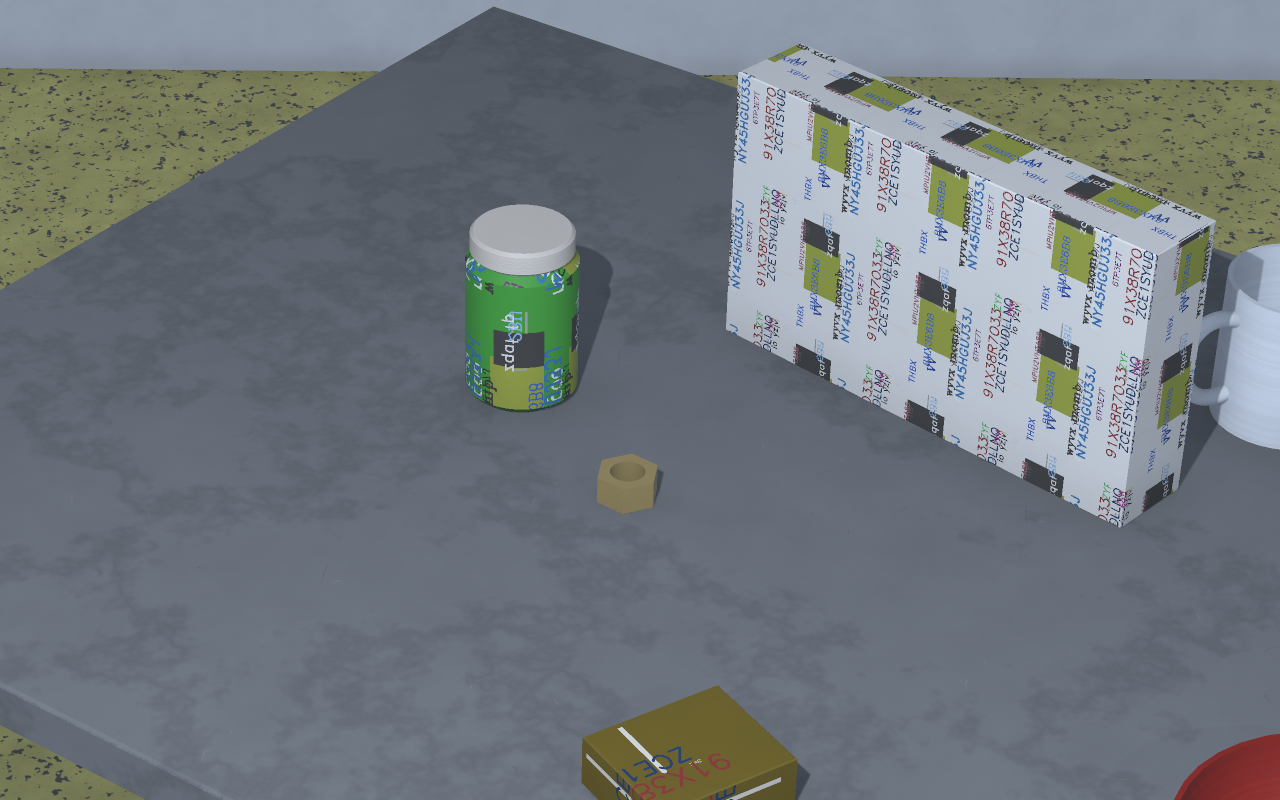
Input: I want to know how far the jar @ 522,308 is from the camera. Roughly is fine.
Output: 1.8 meters.
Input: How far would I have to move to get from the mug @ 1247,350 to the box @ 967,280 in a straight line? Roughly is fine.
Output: 0.2 meters.
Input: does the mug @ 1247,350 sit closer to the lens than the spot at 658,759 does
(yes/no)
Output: No.
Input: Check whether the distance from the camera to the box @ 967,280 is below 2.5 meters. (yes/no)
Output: Yes.
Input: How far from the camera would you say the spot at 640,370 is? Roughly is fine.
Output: 1.9 meters.
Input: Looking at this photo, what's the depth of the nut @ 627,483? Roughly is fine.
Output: 1.8 meters.
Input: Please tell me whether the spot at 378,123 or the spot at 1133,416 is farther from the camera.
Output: The spot at 378,123.
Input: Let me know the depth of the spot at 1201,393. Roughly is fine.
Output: 1.9 meters.
